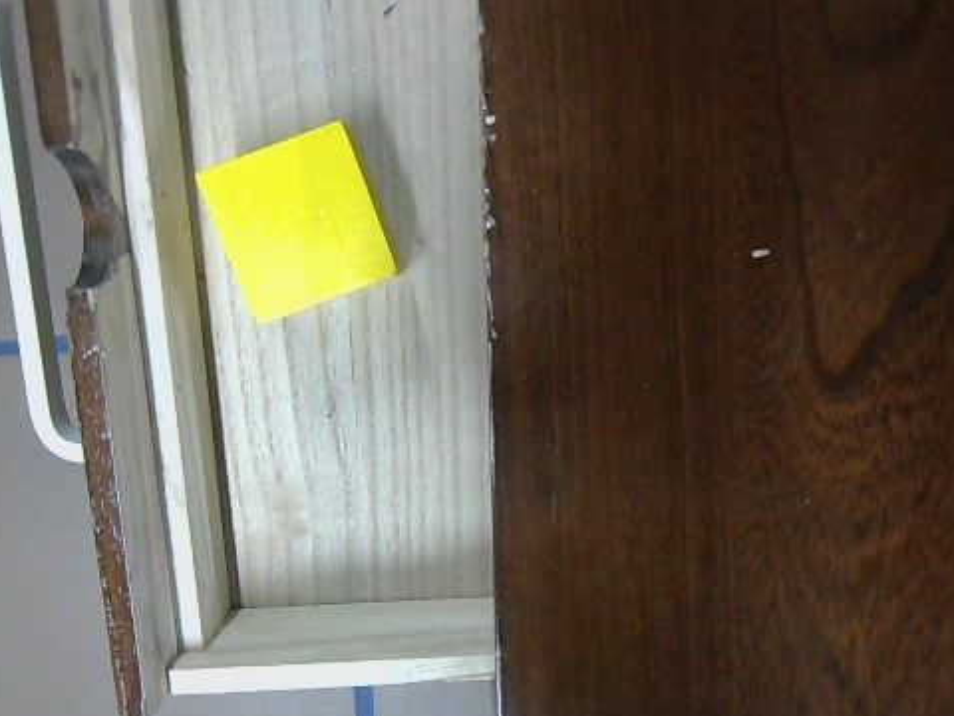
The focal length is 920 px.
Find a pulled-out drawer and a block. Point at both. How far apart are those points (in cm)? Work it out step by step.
Pulled-out drawer: pixel (348, 472), depth ≈ 35.5 cm
Block: pixel (299, 221), depth ≈ 28.7 cm
Difference in the image plane ≈ 8.1 cm
Depth difference = 35.5 - 28.7 = 6.8 cm
Straight-line distance = √(difference in the image plane² + depth difference²) = √(8.1² + 6.8²) = 10.6 cm
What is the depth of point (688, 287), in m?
0.26
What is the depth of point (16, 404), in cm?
47.0
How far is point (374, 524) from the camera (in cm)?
36.0
